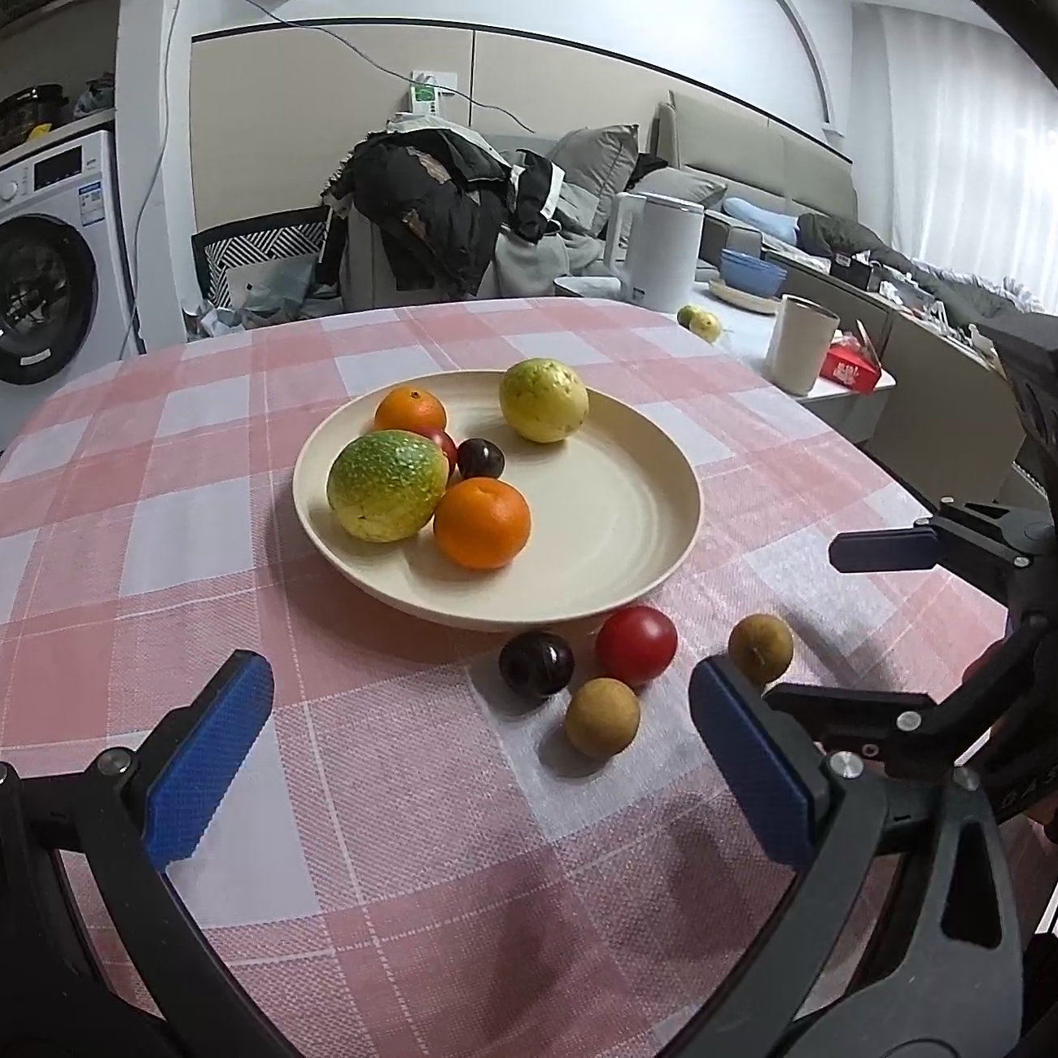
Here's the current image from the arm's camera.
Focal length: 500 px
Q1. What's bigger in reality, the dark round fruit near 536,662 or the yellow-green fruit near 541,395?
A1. the yellow-green fruit

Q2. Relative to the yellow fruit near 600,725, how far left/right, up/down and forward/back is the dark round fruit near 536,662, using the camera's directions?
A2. 22 mm to the left, 20 mm up, 21 mm forward

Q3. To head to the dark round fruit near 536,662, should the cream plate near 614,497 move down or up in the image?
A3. down

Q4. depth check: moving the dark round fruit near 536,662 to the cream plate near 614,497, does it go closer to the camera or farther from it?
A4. farther

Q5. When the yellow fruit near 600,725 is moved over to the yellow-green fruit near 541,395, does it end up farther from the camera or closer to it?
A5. farther

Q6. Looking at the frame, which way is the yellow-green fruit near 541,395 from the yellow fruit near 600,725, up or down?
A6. up

